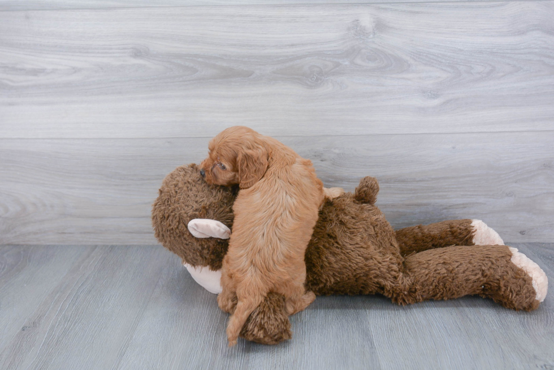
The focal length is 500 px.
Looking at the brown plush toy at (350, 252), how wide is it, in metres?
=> about 0.253 m
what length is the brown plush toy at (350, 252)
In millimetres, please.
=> about 570 mm
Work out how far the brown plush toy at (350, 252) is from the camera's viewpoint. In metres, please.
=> about 0.729 m
